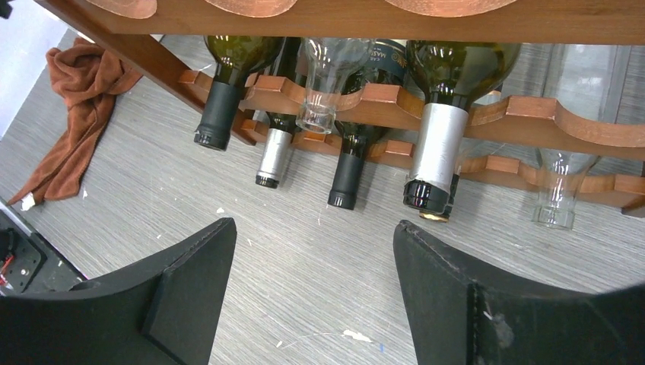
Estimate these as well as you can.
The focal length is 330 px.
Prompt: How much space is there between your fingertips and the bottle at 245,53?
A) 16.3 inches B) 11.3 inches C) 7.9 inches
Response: C

